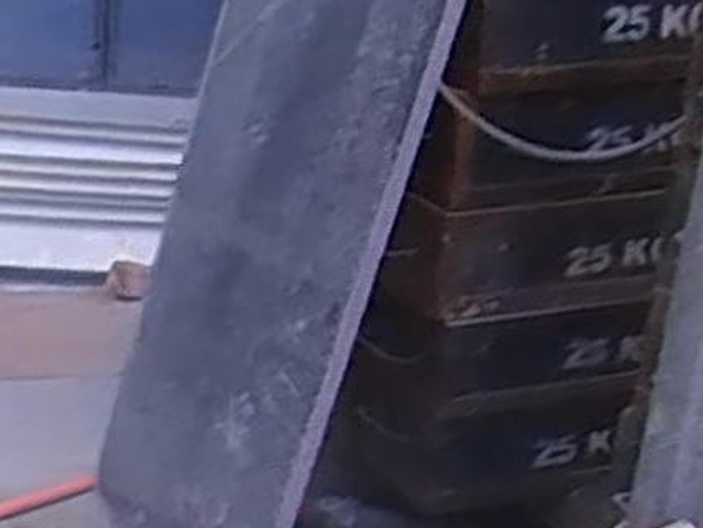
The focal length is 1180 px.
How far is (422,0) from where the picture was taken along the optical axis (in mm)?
1146

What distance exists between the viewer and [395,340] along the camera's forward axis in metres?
1.521

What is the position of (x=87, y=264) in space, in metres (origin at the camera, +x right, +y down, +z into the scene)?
(-0.566, 0.000, 2.483)

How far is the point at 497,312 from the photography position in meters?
1.458

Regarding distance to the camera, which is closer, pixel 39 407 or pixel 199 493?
pixel 199 493

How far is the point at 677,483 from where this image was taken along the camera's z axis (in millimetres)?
672

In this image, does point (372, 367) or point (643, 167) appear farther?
point (372, 367)

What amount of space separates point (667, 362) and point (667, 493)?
7.3 centimetres

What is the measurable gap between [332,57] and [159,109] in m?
1.380

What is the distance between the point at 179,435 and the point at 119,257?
3.515 feet

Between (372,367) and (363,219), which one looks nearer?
(363,219)

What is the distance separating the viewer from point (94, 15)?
2792mm

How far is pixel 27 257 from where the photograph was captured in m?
2.500

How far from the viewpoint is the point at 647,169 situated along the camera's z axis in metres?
1.410

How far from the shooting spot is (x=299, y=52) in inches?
53.77

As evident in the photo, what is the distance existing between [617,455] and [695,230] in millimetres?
938

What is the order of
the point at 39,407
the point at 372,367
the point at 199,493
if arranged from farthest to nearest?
the point at 39,407
the point at 372,367
the point at 199,493

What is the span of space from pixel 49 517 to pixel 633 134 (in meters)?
0.933

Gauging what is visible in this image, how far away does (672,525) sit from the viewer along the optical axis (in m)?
0.656

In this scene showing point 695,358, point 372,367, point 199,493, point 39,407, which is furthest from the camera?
point 39,407

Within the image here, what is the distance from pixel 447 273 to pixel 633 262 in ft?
0.927

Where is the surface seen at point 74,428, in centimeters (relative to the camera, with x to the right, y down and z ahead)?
(-42.1, 25.2, 175.6)

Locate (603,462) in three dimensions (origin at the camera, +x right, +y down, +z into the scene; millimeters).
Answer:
(315, 252, 1563)
